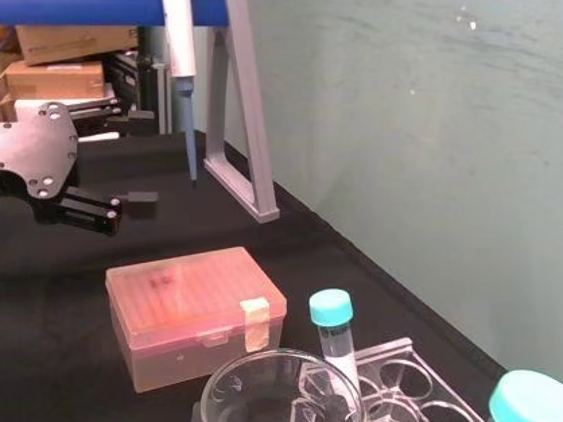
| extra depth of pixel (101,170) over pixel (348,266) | 0.133 m. |
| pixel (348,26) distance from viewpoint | 0.929 m. |
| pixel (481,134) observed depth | 0.733 m. |
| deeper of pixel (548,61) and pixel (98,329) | Pixel (548,61). |
